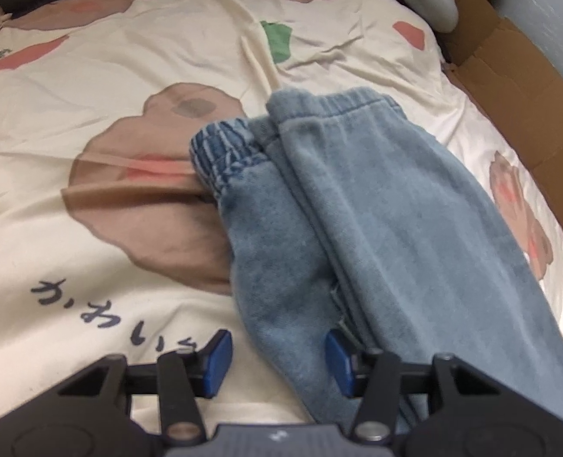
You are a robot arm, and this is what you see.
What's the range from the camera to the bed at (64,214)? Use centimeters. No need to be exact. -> 14 cm.
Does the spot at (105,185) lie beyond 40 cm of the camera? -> No.
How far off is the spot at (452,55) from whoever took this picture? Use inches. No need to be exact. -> 24 in.
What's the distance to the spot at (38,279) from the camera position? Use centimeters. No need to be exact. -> 12 cm.
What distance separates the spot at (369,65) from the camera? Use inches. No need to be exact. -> 15 in.
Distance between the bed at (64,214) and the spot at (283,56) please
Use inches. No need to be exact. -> 10 in.
